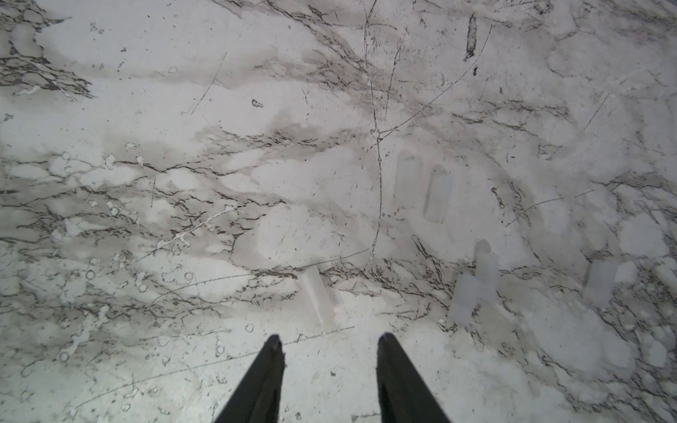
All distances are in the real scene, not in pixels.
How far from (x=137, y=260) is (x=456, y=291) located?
23.5 centimetres

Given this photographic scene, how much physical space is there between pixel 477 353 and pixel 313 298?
0.455ft

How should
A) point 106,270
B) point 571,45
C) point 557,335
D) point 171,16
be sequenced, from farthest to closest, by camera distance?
1. point 571,45
2. point 557,335
3. point 171,16
4. point 106,270

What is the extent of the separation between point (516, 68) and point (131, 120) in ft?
1.078

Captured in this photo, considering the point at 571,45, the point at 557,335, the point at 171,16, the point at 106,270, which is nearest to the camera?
the point at 106,270

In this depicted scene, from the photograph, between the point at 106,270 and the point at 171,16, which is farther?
the point at 171,16

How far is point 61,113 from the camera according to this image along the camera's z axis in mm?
174

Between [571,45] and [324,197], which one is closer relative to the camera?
[324,197]

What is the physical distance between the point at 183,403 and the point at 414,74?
28.8 centimetres

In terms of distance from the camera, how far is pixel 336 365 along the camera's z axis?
0.640 feet

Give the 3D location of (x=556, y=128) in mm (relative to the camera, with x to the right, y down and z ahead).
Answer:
(205, -73, 252)

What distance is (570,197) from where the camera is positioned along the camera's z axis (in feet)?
0.815

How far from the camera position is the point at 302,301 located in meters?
0.194

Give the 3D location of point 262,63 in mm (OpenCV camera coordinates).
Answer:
(-60, -109, 203)

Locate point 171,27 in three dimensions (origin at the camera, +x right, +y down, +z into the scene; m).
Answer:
(-0.127, -0.130, 0.192)

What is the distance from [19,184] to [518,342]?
1.242 ft

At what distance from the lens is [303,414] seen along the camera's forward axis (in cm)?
18.8

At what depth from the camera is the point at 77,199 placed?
0.171 m

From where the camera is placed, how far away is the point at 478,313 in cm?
22.0

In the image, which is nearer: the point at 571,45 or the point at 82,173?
the point at 82,173

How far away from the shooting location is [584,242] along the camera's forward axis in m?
0.247

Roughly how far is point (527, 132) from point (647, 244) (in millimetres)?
155

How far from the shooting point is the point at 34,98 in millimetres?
171
